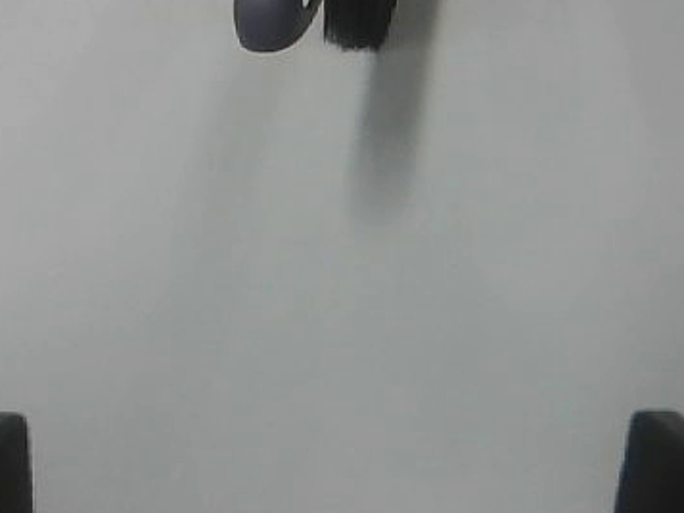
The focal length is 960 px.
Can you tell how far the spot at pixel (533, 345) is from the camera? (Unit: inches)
roughly 15.4 in

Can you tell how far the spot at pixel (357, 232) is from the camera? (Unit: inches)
roughly 17.0 in

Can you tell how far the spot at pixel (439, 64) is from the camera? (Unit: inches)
roughly 19.6 in

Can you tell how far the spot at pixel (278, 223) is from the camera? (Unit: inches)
roughly 17.3 in

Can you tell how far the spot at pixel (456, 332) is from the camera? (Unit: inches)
roughly 15.7 in

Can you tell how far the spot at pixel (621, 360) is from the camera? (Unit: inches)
roughly 15.2 in

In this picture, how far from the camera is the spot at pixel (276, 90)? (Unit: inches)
roughly 19.4 in

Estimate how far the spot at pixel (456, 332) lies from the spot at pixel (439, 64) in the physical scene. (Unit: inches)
roughly 6.5 in

